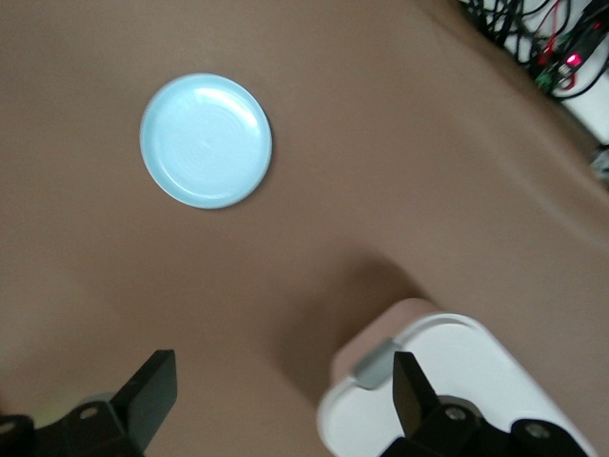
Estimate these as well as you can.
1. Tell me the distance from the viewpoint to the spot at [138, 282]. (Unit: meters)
0.570 m
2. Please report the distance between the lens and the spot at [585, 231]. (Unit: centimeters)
56.2 cm
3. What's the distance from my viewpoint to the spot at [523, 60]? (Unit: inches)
20.6 in
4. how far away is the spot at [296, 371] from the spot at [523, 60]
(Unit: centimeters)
57.9 cm
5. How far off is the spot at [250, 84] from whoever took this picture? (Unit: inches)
20.8 in
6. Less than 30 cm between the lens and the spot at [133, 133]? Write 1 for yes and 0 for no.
0
